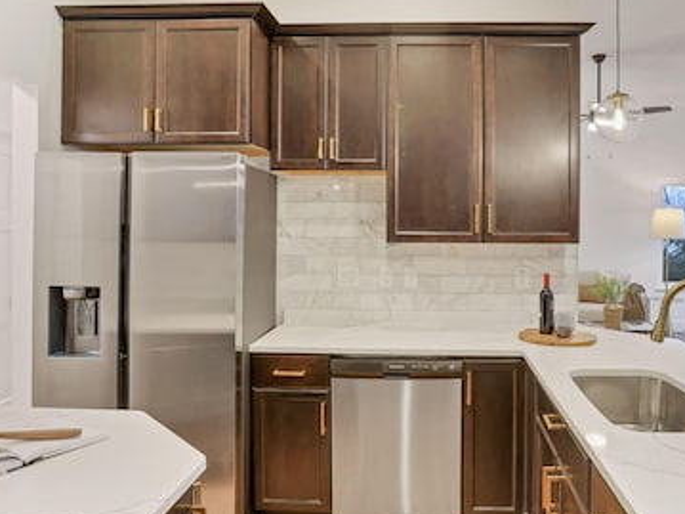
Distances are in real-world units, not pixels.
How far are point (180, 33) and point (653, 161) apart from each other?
672cm

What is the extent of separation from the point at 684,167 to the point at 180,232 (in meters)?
7.12

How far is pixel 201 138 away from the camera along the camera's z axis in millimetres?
2974

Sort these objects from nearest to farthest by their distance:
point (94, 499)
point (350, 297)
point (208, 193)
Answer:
1. point (94, 499)
2. point (208, 193)
3. point (350, 297)

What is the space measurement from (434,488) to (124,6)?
2.68m

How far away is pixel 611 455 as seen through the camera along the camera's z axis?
1424 mm

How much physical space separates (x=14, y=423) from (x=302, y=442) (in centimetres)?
145

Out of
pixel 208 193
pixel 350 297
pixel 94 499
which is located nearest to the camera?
pixel 94 499

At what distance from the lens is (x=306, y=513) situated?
3.00 m

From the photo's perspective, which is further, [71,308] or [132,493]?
[71,308]

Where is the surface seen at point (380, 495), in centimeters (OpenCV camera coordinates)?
(19, 111, 291)

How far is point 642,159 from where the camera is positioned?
7.63 meters

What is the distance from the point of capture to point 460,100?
3019 millimetres

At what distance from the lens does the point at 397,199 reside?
3.09 metres

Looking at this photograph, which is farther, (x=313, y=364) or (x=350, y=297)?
(x=350, y=297)

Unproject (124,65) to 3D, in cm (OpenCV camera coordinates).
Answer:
(-101, -91, 303)

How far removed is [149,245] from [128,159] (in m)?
0.39

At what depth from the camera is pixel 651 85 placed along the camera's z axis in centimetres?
633

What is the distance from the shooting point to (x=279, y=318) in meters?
3.52

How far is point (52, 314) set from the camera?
114 inches

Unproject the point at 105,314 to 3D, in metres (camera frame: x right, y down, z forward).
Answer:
(-1.01, 0.24, 2.83)

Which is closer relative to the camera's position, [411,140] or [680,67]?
[411,140]

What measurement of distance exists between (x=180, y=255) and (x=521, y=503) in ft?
6.27
